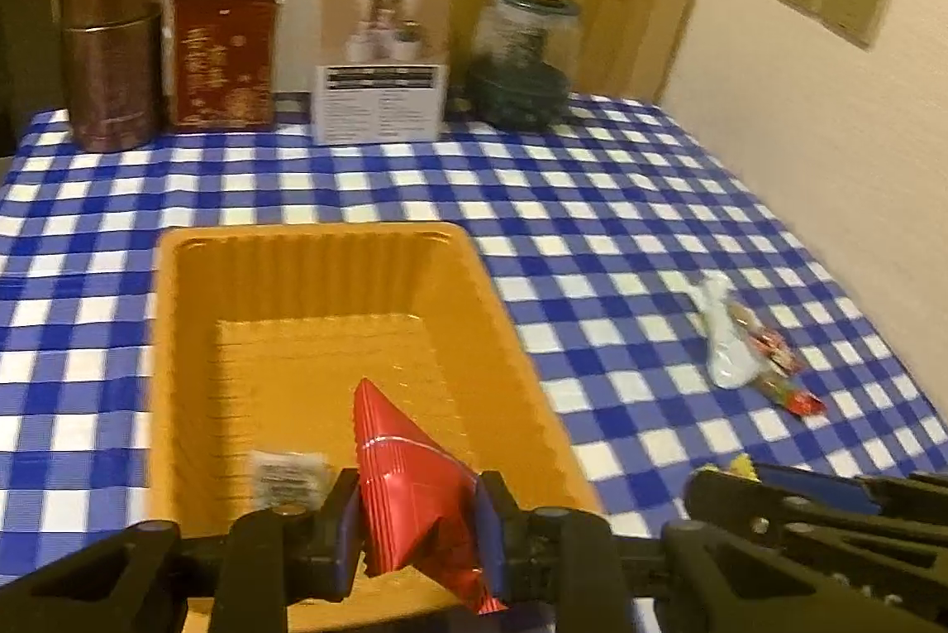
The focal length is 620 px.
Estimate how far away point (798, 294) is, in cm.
55.2
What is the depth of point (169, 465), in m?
0.266
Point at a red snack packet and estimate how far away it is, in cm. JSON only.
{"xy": [419, 488], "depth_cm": 13.9}
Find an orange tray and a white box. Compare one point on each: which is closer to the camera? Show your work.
Orange tray: pixel (272, 320), depth ~ 43.0 cm
White box: pixel (382, 59), depth ~ 56.1 cm
Depths: 43.0 < 56.1
Closer: orange tray
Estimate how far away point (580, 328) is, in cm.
47.1
